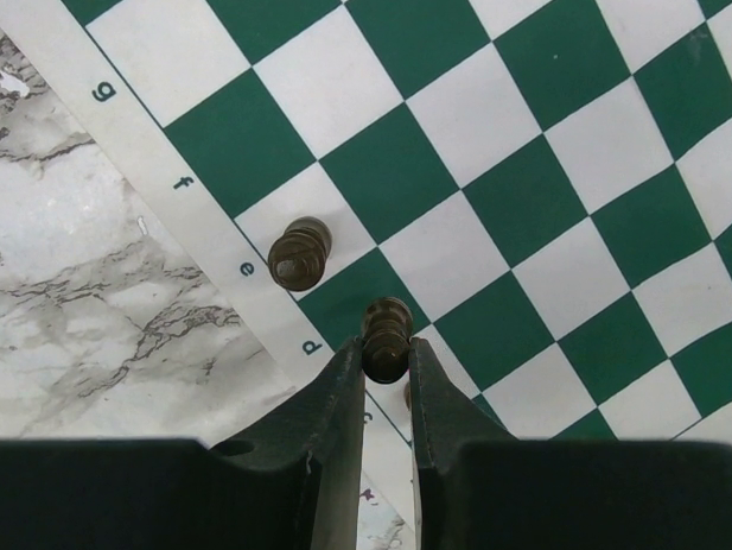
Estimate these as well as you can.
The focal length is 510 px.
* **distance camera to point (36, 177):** 18.3 centimeters
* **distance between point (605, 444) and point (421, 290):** 16.4 centimeters
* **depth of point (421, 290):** 19.6 centimeters
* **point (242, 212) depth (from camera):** 18.7 centimeters
